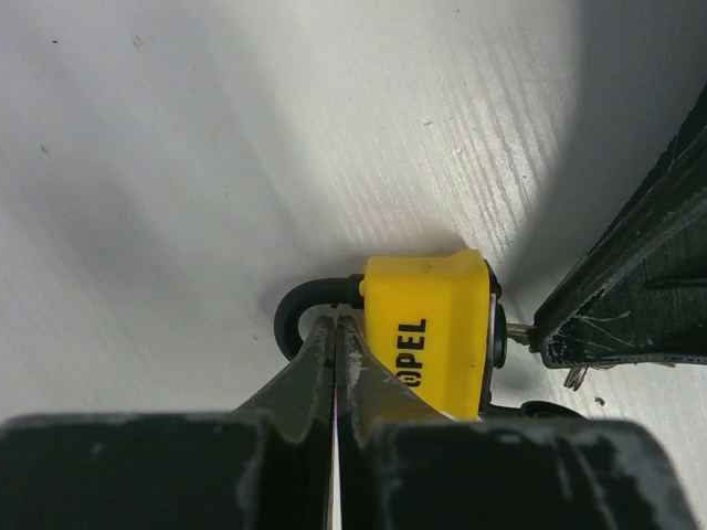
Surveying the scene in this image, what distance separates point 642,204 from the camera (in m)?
0.123

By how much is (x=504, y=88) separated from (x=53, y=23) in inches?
5.08

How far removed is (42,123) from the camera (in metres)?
0.139

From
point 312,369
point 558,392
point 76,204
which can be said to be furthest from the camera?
point 558,392

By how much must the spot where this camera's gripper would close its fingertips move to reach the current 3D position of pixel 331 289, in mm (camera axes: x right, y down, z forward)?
(-2, -12, -5)

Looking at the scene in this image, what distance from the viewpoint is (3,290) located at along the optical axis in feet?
0.509

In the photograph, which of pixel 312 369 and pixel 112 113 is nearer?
pixel 312 369

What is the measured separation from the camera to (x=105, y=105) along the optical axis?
13.8 centimetres

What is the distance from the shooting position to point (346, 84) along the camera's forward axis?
137 mm

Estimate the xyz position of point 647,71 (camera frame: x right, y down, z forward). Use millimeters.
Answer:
(84, -55, 137)

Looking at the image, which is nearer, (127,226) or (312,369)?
(312,369)

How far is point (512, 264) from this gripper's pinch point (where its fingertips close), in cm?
5.9

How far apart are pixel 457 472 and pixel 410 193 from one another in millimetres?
121

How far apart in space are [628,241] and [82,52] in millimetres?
157

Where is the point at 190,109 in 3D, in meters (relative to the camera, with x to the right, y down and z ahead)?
(-0.048, -0.046, 0.139)

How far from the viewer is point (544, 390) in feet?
0.551

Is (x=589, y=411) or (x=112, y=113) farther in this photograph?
(x=589, y=411)

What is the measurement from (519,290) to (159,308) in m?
0.119

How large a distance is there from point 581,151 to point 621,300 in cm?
4.6

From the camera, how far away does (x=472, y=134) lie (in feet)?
0.465

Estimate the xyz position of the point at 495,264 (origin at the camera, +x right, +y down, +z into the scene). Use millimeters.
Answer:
(45, 0, 154)

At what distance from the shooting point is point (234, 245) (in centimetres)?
15.1

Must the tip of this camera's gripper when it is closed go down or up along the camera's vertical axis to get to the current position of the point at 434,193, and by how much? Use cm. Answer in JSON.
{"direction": "up", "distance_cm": 4.1}

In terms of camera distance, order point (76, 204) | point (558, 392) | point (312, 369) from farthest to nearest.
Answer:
point (558, 392) > point (76, 204) > point (312, 369)

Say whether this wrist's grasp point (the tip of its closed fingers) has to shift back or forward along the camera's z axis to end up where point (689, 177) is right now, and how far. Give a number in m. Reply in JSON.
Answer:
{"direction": "back", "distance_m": 0.038}

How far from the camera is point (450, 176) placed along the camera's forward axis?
146 mm

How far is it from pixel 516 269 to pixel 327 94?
80 millimetres
